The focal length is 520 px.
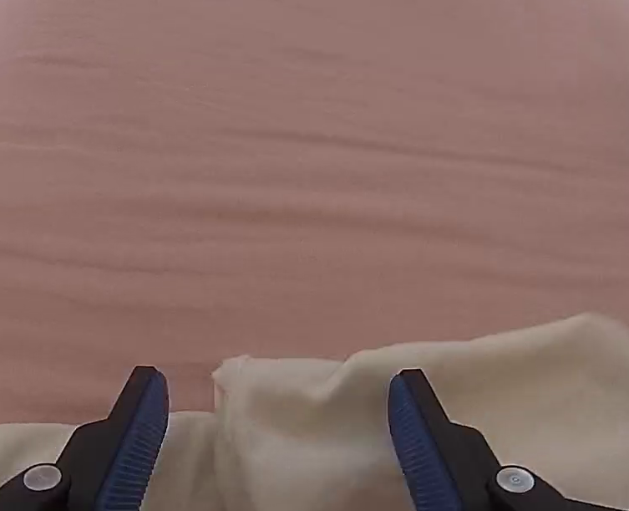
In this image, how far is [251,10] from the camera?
0.915 ft

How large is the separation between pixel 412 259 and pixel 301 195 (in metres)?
0.051

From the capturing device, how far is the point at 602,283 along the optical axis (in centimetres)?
22.0

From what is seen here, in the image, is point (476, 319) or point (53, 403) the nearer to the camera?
point (53, 403)

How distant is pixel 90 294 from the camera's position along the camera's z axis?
16.0 centimetres

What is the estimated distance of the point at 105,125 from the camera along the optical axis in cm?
20.3

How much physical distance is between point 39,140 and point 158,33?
0.097m

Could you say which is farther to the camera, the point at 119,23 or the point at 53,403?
the point at 119,23

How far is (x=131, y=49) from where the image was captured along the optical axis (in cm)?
23.6

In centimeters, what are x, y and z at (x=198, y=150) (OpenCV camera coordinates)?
(-4.8, -4.3, 20.7)

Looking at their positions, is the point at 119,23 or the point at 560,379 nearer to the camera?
the point at 560,379

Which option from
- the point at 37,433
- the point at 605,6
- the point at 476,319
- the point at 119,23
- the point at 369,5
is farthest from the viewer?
the point at 605,6

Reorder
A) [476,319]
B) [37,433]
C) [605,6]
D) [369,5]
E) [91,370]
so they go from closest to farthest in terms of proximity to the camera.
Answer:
[37,433] → [91,370] → [476,319] → [369,5] → [605,6]

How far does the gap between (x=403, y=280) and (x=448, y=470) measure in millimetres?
115

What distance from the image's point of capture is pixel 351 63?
268mm

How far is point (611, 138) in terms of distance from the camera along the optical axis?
0.980 ft

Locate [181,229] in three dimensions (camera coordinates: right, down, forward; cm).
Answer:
(-4.8, -0.9, 18.3)

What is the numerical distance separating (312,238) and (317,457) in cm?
9.2

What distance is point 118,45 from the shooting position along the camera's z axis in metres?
0.236

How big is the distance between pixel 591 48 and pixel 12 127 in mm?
439

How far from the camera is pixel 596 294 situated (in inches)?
8.44

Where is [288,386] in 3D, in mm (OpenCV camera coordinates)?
(-6, 34, 130)

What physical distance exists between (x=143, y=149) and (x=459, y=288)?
0.457 feet
